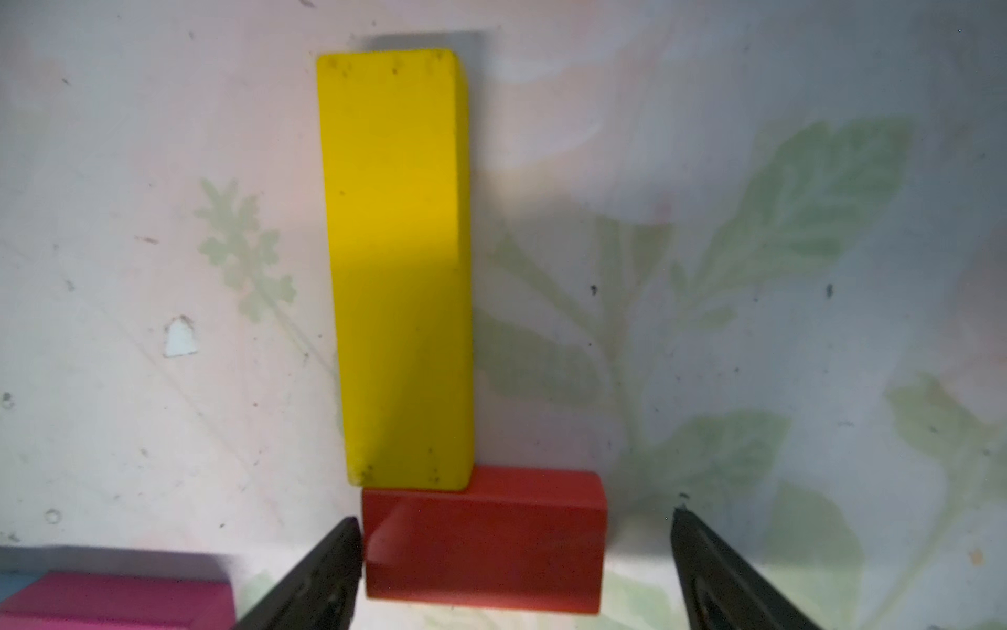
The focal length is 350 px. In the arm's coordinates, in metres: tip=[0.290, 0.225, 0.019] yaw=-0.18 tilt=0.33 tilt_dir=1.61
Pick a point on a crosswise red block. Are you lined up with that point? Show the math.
Crosswise red block: pixel (484, 546)
Where the gripper would land: (507, 525)
Gap right in the image ≈ -0.005 m
Gap up in the image ≈ 0.000 m
Image right, in the arm's axes = (cos(yaw), sin(yaw)) = (cos(-0.18), sin(-0.18)) = (0.984, -0.179)
Image up, in the arm's axes = (-sin(yaw), cos(yaw)) = (0.179, 0.984)
Move = gap right × image right + gap up × image up = -0.005 × (0.984, -0.179) + 0.000 × (0.179, 0.984) = (-0.005, 0.001) m
Goal = tip + move = (0.290, 0.225) + (-0.005, 0.001) = (0.285, 0.226) m
Length of the move = √((-0.005)² + 0.001²) = 0.005 m
Lined up (within 0.02 m)? 0.005 < 0.02, so yes
